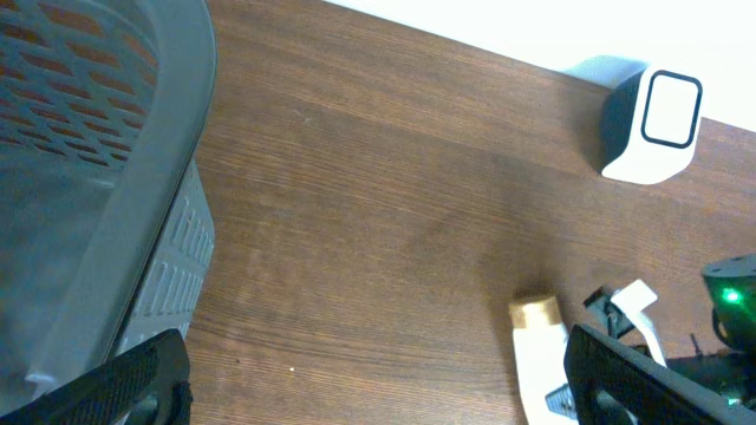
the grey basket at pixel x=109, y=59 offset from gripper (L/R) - left by 146 millimeters
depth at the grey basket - 205 millimeters
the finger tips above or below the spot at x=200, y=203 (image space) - below
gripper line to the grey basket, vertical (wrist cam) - up by 57 millimeters
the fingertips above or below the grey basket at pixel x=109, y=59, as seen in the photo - below
